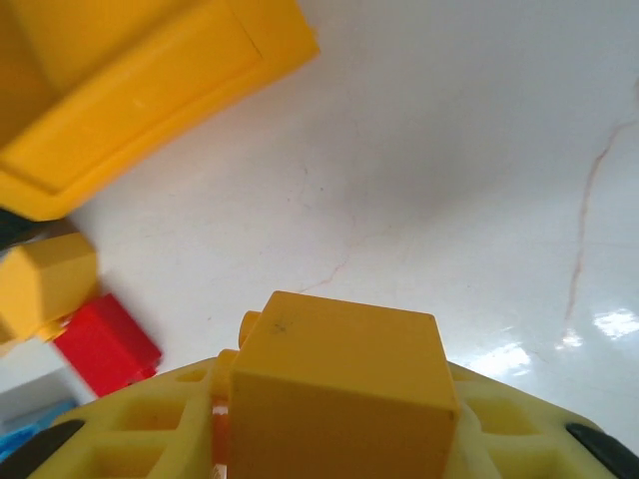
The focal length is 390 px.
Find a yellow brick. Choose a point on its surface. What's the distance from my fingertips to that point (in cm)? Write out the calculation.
Where the fingertips would meet: at (323, 379), depth ≈ 9.4 cm
Yellow brick: at (342, 391), depth ≈ 5.9 cm
Forward = object depth − fingertip depth = 5.9 − 9.4 = -3.5 cm
Right of the fingertips ≈ 0.2 cm
Down from the fingertips ≈ -1.1 cm
Distance = √(forward² + right² + down²) = √((-3.5)² + 0.2² + (-1.1)²) = 3.7 cm
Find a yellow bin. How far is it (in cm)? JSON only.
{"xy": [105, 79], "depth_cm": 11.2}
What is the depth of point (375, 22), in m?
0.13
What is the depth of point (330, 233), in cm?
15.2
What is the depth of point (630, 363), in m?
0.14
